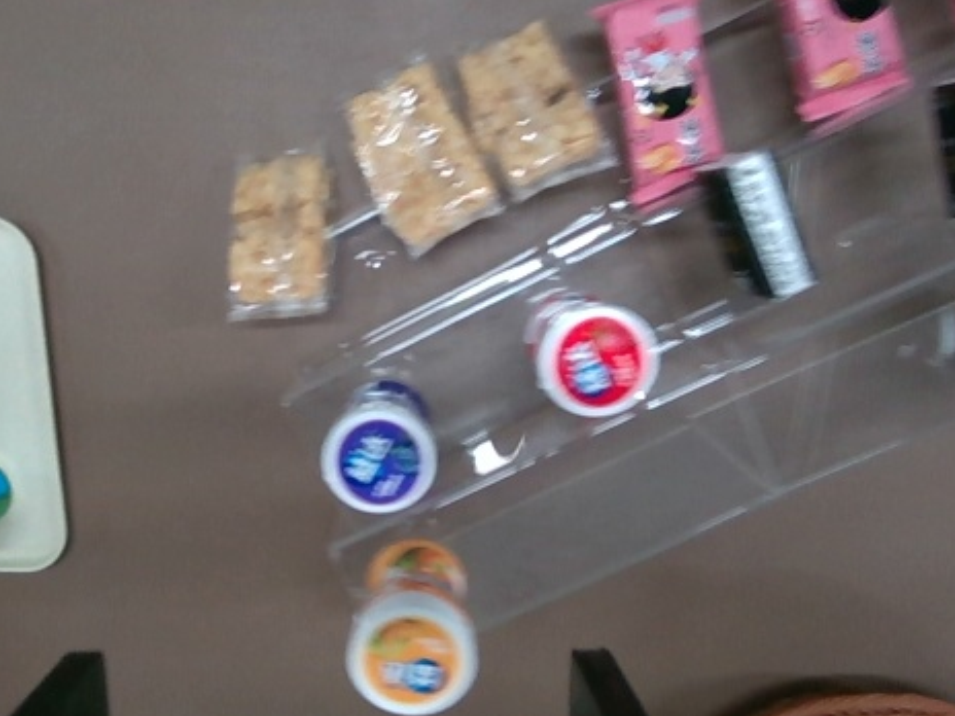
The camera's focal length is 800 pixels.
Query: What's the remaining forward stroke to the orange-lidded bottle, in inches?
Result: About 7.5 inches
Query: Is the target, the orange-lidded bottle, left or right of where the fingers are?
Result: Right
